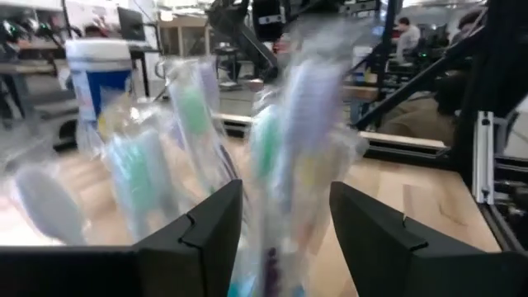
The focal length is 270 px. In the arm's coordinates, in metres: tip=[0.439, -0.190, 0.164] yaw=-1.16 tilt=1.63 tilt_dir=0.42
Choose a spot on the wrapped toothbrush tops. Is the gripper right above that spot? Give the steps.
Wrapped toothbrush tops: pixel (284, 190)
Spot straight below the gripper: (279, 260)
Error right in the image ≈ -0.002 m
Error up in the image ≈ 0.011 m
Image right, in the arm's axes = (cos(yaw), sin(yaw)) = (cos(-1.16), sin(-1.16)) = (0.399, -0.917)
Image up, in the arm's axes = (-sin(yaw), cos(yaw)) = (0.917, 0.399)
Move = error right · image right + error up · image up = -0.002 · (0.399, -0.917) + 0.011 · (0.917, 0.399) = (0.009, 0.006) m
New position = tip + move = (0.439, -0.190) + (0.009, 0.006) = (0.448, -0.184) m
Length of the move = √(0.009² + 0.006²) = 0.011 m
Lined up (within 0.02 m)? 0.011 < 0.02, so yes
